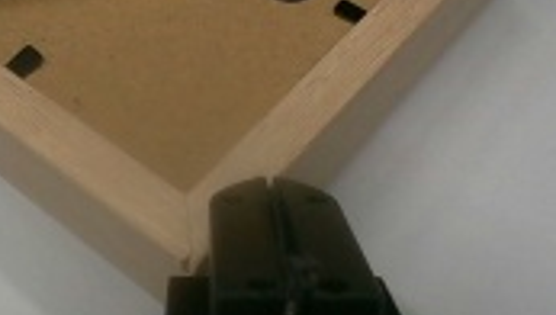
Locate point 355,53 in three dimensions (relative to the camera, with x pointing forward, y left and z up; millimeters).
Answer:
(123, -13, 18)

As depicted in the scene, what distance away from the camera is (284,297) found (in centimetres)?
7.2

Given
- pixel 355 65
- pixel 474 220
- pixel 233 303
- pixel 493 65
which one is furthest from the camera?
pixel 493 65

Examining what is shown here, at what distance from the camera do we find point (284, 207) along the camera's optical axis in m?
0.089

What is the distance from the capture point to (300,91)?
4.11 inches

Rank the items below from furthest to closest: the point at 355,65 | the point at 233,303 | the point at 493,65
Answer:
the point at 493,65
the point at 355,65
the point at 233,303

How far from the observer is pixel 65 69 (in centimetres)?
12.2

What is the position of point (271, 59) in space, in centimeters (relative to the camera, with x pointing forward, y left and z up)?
(12.7, 0.1, 1.7)

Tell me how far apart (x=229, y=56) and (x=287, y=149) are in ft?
0.112

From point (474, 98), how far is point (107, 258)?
0.087 metres

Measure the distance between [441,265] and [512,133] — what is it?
0.037 meters

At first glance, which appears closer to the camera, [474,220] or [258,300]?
[258,300]

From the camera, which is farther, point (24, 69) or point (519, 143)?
point (519, 143)

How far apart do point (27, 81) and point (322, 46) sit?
0.174 ft

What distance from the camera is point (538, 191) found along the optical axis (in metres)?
0.147

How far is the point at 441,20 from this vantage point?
13.9cm

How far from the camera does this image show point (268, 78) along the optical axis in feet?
0.396

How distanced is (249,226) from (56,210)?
0.056 metres

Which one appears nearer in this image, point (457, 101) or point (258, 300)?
point (258, 300)

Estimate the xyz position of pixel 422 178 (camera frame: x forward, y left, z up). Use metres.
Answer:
(0.146, -0.029, -0.005)

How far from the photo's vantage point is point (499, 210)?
14.3cm

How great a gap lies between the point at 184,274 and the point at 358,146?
0.210ft

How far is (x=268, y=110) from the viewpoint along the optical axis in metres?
0.107
